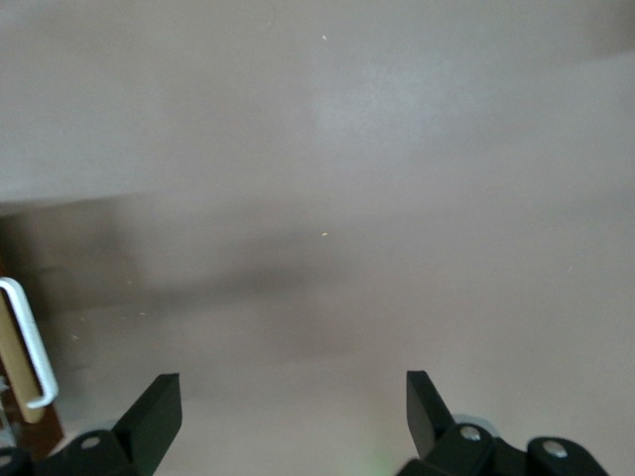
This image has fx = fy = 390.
1. Determine whether the spot at (538, 399) or the white handle at (34, 345) is closer to the camera.
white handle at (34, 345)
2. Measure the white handle at (34, 345) to the spot at (382, 47), straight line. Give it in m. Number only.
0.581
3. Kindly provide the distance between the spot at (314, 18) and the spot at (603, 352). Give it in m. Number only.
0.688
4. what is distance of the spot at (314, 18) to the camera
Give it in m. Number only.
0.511
5. Tell me the distance from the camera to the spot at (145, 316). Give it in m. Number only.
0.608
6. please estimate depth for the spot at (364, 291)
Give it in m. Number only.
0.600
7. quick q: the spot at (603, 352) farther from cam than the spot at (382, 47)? (yes/no)
yes
8. How far does the spot at (29, 162) lie from the point of view of this shot (m)? Number only.
0.551
